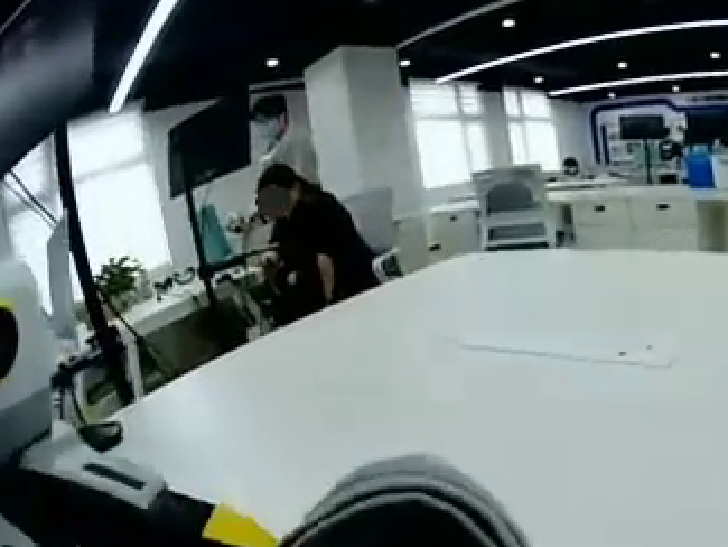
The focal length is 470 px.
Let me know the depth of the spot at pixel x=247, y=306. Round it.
Roughly 2.2 meters
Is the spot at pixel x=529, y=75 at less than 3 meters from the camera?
No
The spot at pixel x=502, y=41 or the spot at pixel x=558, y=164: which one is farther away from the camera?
The spot at pixel x=558, y=164
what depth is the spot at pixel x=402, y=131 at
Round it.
Roughly 4.3 meters
